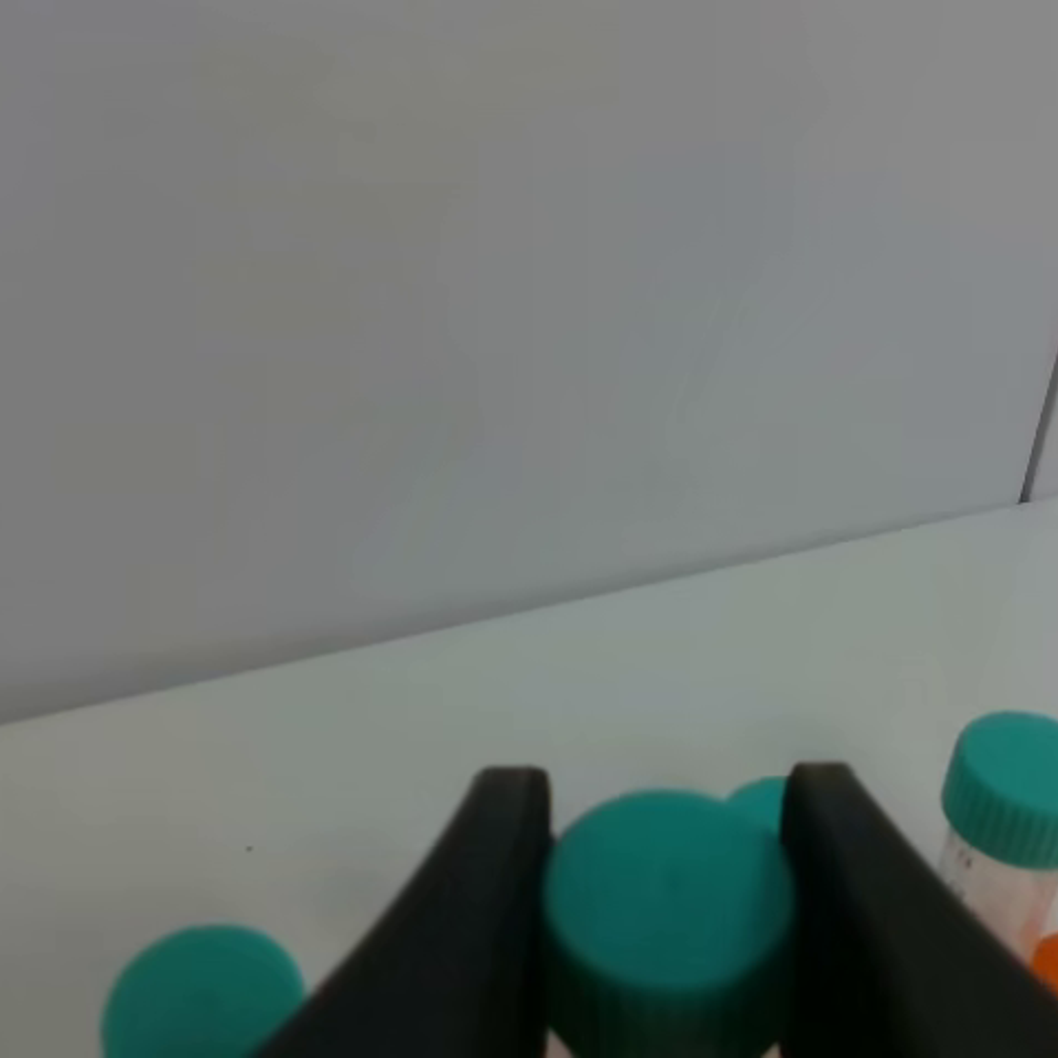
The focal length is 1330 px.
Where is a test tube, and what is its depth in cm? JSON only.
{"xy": [666, 920], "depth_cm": 10.1}
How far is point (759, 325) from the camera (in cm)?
38.7
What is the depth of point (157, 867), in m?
0.307
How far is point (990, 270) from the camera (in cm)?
41.2
